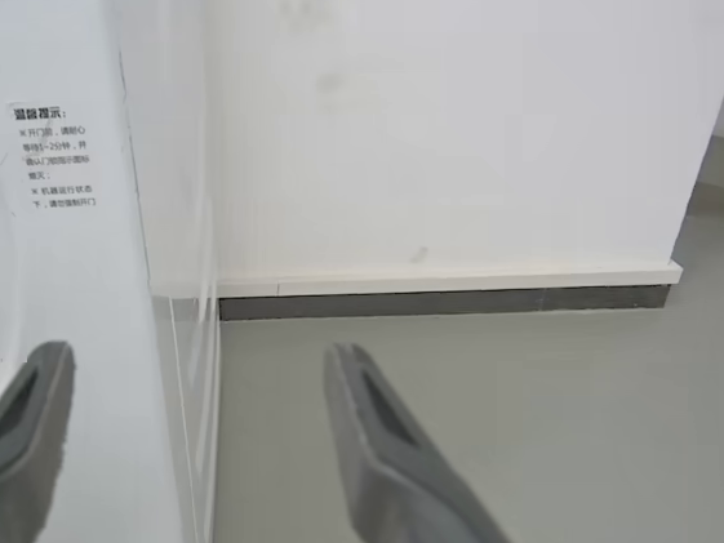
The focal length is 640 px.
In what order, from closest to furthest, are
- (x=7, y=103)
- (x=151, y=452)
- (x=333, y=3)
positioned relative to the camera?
(x=7, y=103) → (x=151, y=452) → (x=333, y=3)

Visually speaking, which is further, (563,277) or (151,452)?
(563,277)

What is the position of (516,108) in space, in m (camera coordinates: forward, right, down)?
(0.908, 0.187, -0.206)

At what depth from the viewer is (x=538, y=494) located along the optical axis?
76.5 cm

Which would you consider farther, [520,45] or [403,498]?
[520,45]

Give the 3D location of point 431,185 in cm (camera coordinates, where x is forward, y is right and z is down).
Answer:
(94.7, 8.9, -11.9)

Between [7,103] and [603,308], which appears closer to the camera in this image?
[7,103]

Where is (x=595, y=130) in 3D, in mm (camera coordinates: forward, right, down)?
(938, 289, -179)

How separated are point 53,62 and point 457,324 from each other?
0.852m

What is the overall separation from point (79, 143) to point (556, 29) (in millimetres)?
732

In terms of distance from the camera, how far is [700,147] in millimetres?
969

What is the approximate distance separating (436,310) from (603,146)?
1.011ft

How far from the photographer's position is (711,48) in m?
0.907

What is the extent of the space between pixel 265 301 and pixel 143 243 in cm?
71.9

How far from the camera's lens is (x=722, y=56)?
911mm

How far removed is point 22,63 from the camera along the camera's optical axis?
0.241 metres

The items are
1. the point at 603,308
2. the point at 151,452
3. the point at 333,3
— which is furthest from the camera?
the point at 603,308

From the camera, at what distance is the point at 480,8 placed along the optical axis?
2.754 feet

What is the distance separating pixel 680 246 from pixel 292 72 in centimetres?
78.9

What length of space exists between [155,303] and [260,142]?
1.947 ft

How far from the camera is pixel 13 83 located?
243 millimetres

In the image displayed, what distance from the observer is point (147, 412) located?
1.120 feet

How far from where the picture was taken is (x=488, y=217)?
3.229 ft
